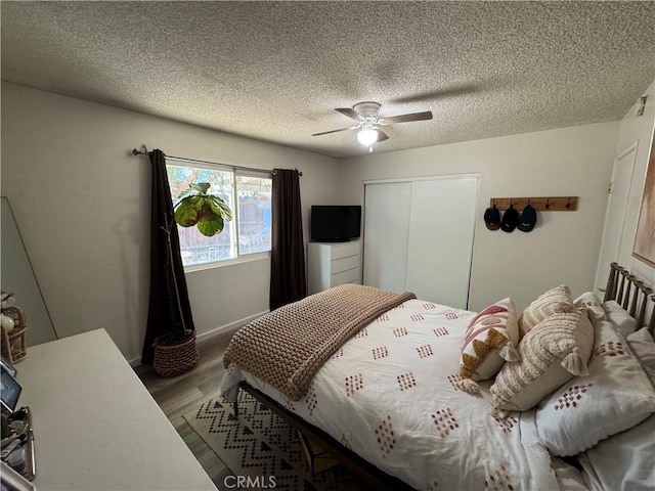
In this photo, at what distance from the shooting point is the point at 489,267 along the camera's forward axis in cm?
319

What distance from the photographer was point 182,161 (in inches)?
103

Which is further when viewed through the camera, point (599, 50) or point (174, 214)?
point (174, 214)

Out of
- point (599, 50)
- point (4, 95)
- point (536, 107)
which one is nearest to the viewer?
point (599, 50)

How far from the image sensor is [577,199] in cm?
265

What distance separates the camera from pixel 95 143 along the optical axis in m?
2.09

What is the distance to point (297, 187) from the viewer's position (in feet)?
11.8

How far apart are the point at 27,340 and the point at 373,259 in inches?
147

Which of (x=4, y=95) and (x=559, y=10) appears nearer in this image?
(x=559, y=10)

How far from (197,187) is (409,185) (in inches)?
108

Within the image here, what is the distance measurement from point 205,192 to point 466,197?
300cm

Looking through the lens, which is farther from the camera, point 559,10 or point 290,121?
point 290,121

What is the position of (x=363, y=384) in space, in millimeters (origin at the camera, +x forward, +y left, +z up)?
(1307, -181, -691)

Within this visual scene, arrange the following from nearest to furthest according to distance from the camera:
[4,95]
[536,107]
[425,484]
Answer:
[425,484] < [4,95] < [536,107]

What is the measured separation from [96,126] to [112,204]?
2.00 ft

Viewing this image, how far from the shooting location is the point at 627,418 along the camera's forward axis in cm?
79

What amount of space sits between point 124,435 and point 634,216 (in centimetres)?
298

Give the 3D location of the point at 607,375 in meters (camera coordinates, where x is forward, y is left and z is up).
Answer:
(0.90, -0.96, -0.45)

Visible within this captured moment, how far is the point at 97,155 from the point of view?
211cm

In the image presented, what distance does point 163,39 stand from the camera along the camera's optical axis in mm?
1274

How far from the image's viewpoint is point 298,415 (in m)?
1.48

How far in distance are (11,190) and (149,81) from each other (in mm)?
1209

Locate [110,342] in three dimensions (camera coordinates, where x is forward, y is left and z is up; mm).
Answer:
(1389, 1151, -512)
